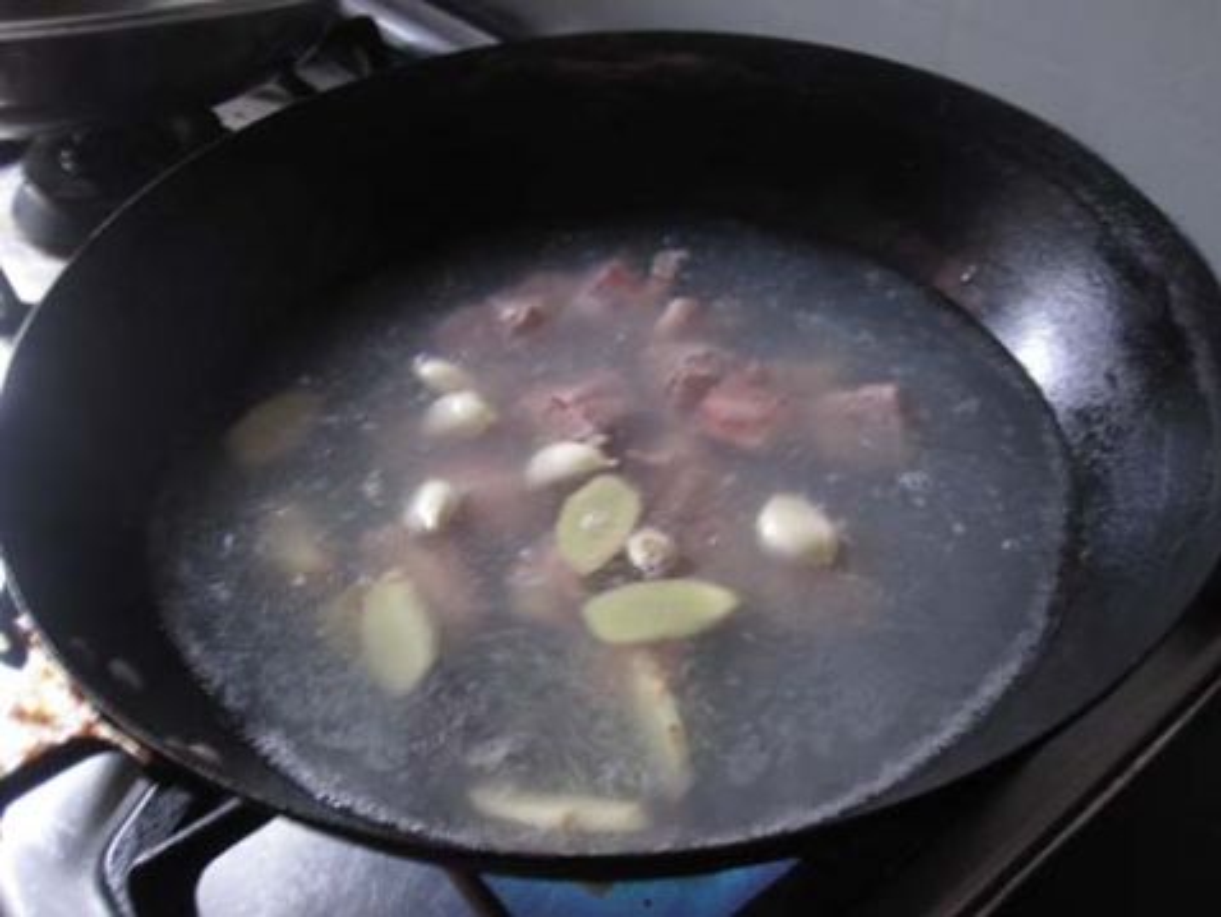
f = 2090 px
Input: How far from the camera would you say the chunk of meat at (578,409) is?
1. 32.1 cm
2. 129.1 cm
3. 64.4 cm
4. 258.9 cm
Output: 3
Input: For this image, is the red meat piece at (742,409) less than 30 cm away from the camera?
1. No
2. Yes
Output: 1
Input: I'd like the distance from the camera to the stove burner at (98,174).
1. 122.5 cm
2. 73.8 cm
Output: 2
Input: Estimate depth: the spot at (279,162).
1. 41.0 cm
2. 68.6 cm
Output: 2
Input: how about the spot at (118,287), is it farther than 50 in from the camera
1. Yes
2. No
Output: 2
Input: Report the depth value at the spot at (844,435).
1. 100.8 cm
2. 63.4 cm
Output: 2
